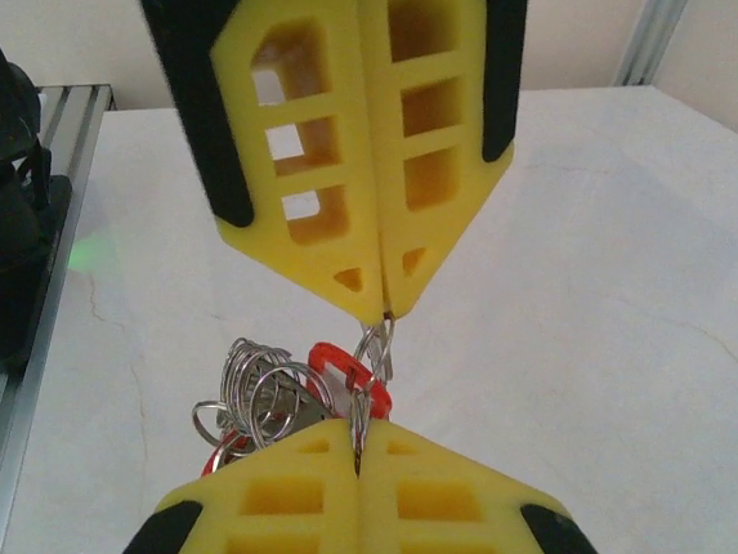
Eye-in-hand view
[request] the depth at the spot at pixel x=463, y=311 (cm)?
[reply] 33.9 cm.
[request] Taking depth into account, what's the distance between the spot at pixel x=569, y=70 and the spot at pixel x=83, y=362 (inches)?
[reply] They're about 28.5 in apart.
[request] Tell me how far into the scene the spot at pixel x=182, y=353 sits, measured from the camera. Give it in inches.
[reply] The spot at pixel x=182, y=353 sits about 11.5 in away.
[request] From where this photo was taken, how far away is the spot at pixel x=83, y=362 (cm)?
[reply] That's 28.1 cm.
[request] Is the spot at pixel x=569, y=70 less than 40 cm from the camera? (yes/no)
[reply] no
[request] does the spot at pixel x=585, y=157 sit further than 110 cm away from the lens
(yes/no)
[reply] no
